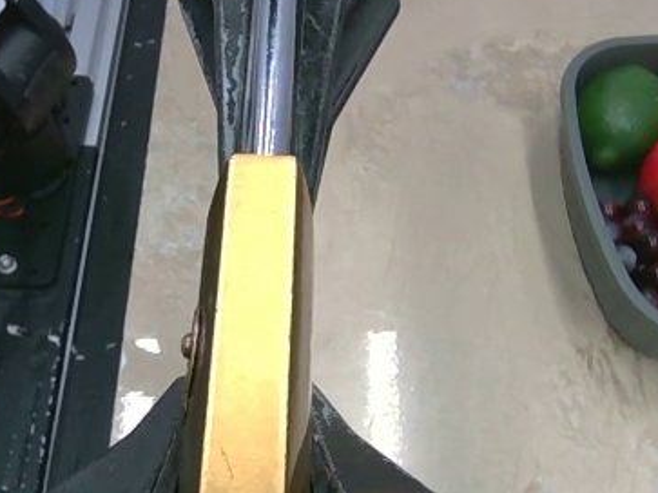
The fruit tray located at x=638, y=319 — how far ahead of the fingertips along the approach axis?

7.2 in

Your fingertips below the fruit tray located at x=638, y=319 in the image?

yes

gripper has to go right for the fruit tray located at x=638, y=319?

yes

